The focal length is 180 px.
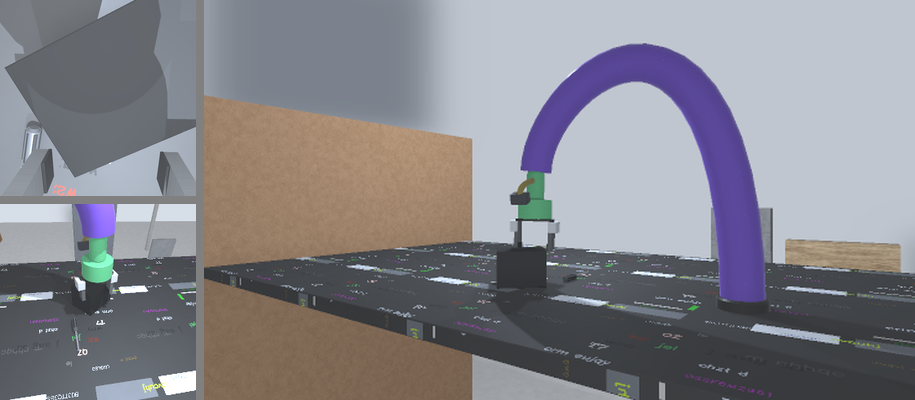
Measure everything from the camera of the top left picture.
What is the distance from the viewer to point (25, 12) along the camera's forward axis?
17.2 cm

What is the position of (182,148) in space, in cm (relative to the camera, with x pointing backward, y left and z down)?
(-20.5, -9.9, 5.9)

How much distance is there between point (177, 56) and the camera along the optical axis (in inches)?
3.87

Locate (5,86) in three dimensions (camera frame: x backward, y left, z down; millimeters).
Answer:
(-193, 96, -12)

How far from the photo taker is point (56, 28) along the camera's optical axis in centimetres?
17.5

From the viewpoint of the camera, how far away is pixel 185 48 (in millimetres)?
97

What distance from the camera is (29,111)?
0.200m

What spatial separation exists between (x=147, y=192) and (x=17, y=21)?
242mm

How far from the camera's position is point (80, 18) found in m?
0.171

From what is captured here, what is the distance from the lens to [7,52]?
183mm

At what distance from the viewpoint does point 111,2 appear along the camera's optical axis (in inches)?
6.54

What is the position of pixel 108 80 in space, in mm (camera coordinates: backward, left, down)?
(-104, -6, -10)

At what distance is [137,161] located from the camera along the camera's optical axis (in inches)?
8.35
